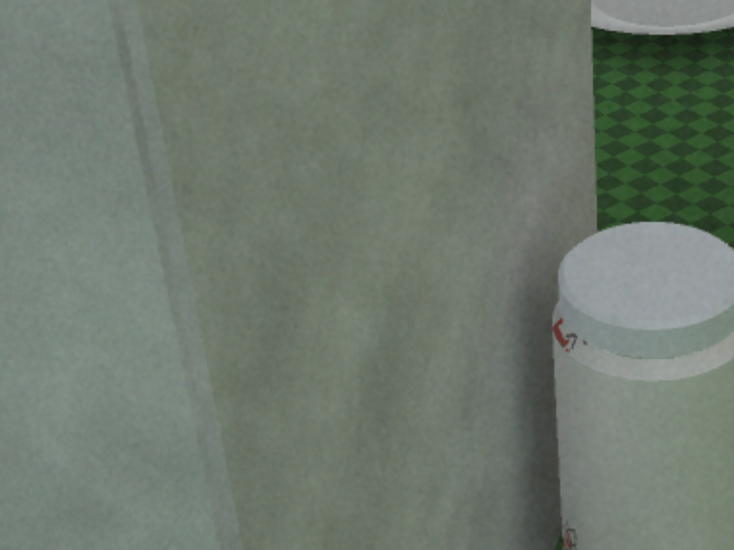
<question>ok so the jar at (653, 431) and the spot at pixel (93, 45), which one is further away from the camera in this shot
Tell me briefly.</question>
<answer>The jar at (653, 431) lies farther out.</answer>
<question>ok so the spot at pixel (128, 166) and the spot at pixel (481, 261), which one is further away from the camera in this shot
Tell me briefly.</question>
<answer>The spot at pixel (481, 261) lies farther out.</answer>
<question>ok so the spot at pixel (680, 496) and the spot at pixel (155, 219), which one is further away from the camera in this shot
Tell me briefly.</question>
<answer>The spot at pixel (680, 496) lies farther out.</answer>
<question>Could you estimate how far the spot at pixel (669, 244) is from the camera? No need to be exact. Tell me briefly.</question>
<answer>I'd say 55 cm.</answer>
